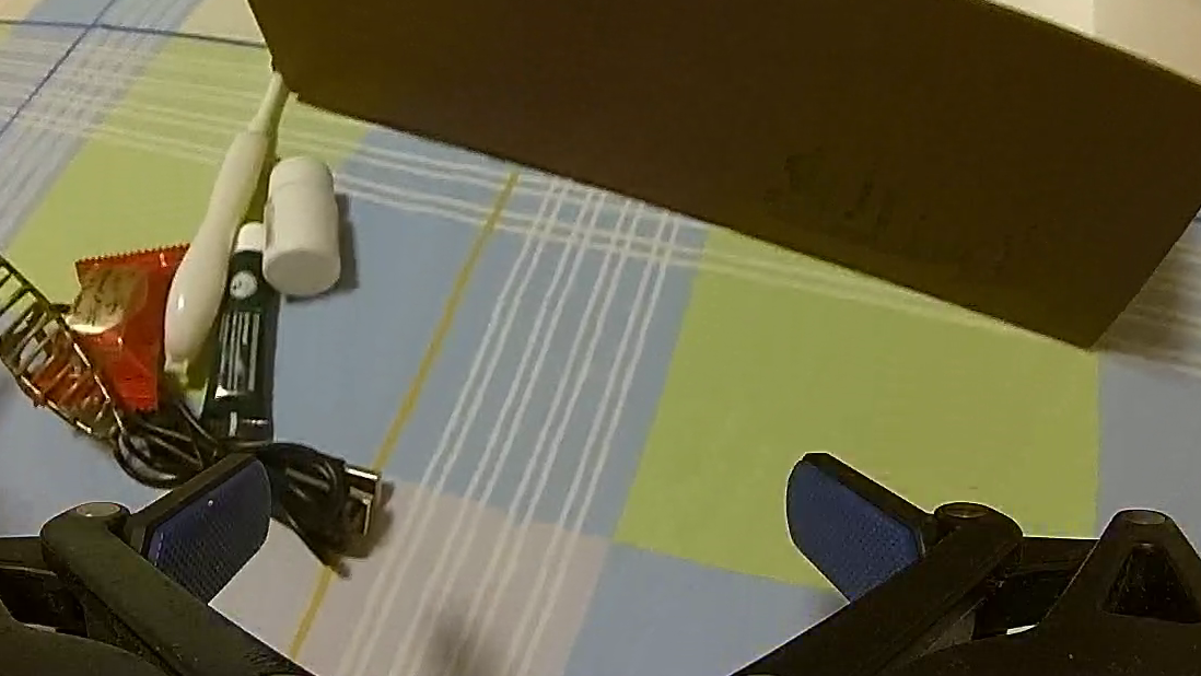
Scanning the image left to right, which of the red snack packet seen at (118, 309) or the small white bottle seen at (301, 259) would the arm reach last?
The small white bottle
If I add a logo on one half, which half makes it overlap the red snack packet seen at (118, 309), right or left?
Left
